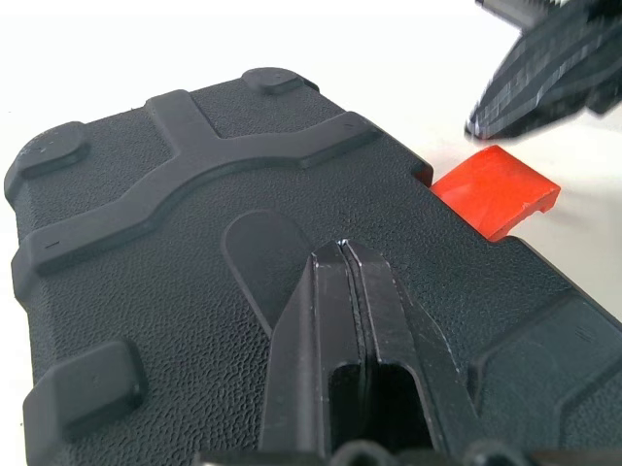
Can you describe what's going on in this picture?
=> A black, textured plastic case or lid with raised ribs and corner pads lies on a pale surface. A red piece, possibly a latch, sticks out from its right edge. Dark gripper fingers reach in from the bottom and the upper right.
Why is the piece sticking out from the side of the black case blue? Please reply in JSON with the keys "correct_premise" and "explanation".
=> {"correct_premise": false, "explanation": "The piece sticking out from the side of the black case is red, not blue."}
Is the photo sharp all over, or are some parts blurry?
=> The textured black surface is fairly sharp, but the dark part at the upper right is blurry.
Distance from camera: which is greater, the textured lid at pixel (195, 195) or pixel (39, 402)?
=> The textured lid at pixel (195, 195)
